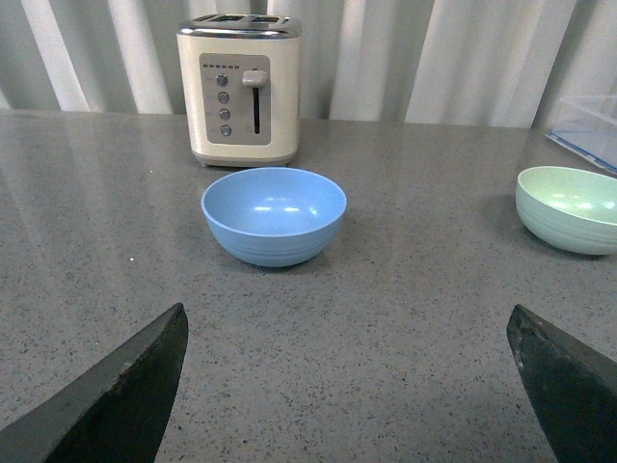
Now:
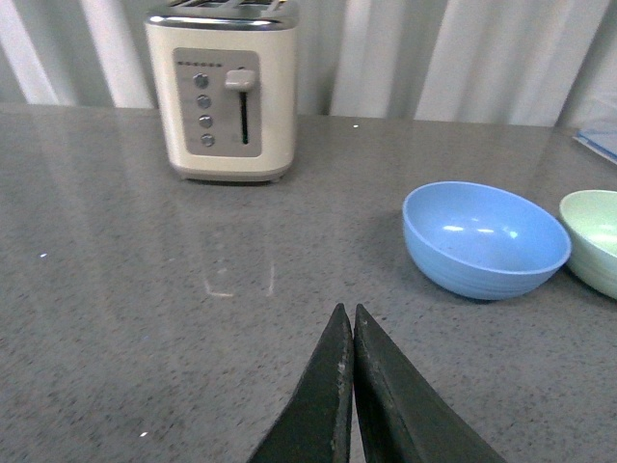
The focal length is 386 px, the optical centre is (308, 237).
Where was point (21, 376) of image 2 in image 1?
[87, 295]
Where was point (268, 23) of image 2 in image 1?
[277, 33]
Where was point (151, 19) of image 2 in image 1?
[182, 31]
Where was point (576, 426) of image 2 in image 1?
hidden
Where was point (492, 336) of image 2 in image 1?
[459, 274]
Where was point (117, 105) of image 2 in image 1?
[140, 112]
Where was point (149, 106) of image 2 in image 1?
[169, 112]
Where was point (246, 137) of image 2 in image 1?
[258, 128]
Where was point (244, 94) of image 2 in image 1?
[257, 90]
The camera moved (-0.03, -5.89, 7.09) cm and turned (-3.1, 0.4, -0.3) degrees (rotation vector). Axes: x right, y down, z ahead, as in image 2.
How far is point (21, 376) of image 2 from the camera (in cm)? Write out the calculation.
Match in image 1: (87, 295)
Lens distortion: small
Without the rotation = (87, 295) rotated by (3.1, -0.4, 0.3) degrees = (85, 273)
Disparity in y = 273 - 376 = -103 px
Pixels from centre = 273 - 237 = 36 px
Depth = (focal length * move down - pixels from centre * move ahead) / disparity = (386 * (-5.89) - 36 * 7.09) / (-103) = (-2273.54 - 255.24) / (-103) = -2528.78 / (-103) = 24.6 cm
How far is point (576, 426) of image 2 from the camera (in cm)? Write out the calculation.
Match in image 1: hidden, so can't triangulate
Depth: about 23.5 cm
